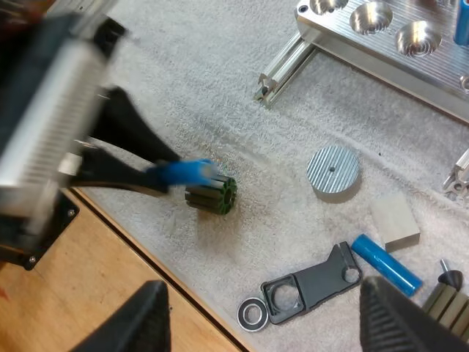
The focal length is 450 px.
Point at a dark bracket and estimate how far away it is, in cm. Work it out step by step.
Location: (319, 282)
Endpoints: (267, 307), (354, 261)
Span in the image = √((354 − 267)² + (307 − 261)²) = 98 px
Real span ≈ 9.0 cm
Distance from the camera = focal length × real span / span in the image = 450 × 9.0 / 98 = 41.3 cm
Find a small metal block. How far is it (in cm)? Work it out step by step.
Location: (334, 175)
Endpoints: (333, 146), (333, 202)
Span in the image = 202 − 146 = 56 px
Real span ≈ 5.5 cm
Distance from the camera = focal length × real span / span in the image = 450 × 5.5 / 56 = 44.2 cm
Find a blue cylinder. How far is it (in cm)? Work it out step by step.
Location: (391, 269)
Endpoints: (380, 272), (392, 257)
Span in the image = √((392 − 380)² + (272 − 257)²) = 19 px
Real span ≈ 1.7 cm
Distance from the camera = focal length × real span / span in the image = 450 × 1.7 / 19 = 40.3 cm
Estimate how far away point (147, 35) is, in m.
0.614
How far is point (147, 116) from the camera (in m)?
0.561
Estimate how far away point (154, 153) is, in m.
0.322
